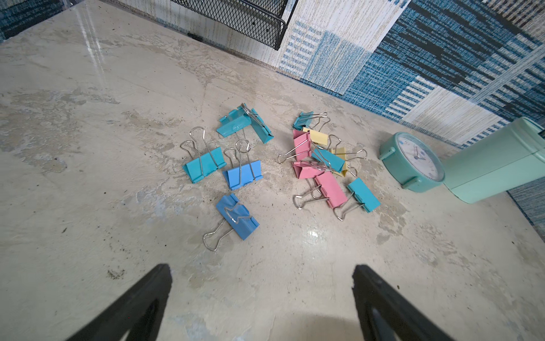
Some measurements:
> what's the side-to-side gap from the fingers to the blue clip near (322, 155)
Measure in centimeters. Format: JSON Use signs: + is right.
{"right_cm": 9.3}
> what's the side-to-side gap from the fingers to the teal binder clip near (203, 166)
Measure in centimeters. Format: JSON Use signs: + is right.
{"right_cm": -7.5}
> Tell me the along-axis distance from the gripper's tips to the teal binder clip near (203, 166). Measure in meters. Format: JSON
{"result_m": 0.149}
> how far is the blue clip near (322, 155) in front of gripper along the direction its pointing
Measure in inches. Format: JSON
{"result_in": 8.4}
